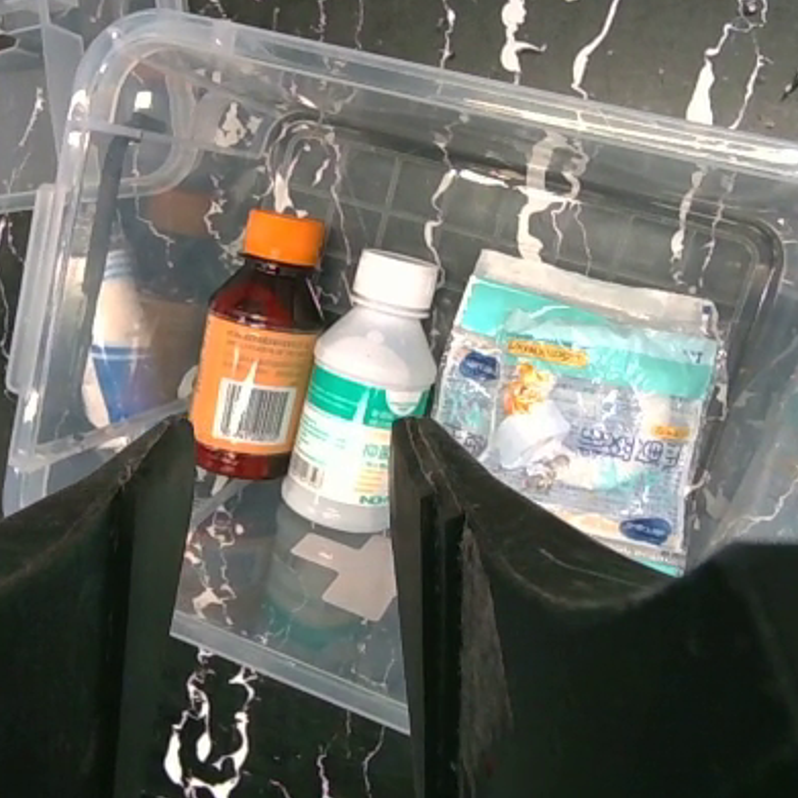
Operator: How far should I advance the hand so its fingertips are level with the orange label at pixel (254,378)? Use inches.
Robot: Looks like 3.7 inches.
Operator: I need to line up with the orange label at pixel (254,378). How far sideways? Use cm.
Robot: About 1.9 centimetres left.
